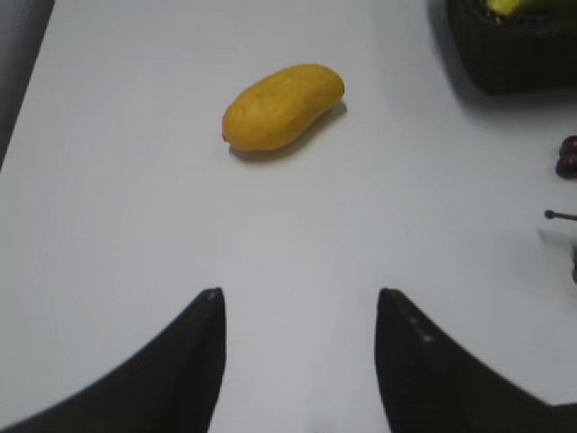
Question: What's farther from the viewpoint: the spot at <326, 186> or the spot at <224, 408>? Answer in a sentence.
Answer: Of the spot at <326, 186> and the spot at <224, 408>, the one farther from the camera is the spot at <326, 186>.

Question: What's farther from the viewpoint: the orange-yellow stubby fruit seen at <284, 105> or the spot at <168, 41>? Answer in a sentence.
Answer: Of the orange-yellow stubby fruit seen at <284, 105> and the spot at <168, 41>, the one farther from the camera is the spot at <168, 41>.

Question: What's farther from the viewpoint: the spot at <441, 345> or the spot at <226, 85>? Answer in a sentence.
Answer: Of the spot at <441, 345> and the spot at <226, 85>, the one farther from the camera is the spot at <226, 85>.

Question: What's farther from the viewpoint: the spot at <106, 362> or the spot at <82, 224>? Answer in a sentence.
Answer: Of the spot at <106, 362> and the spot at <82, 224>, the one farther from the camera is the spot at <82, 224>.

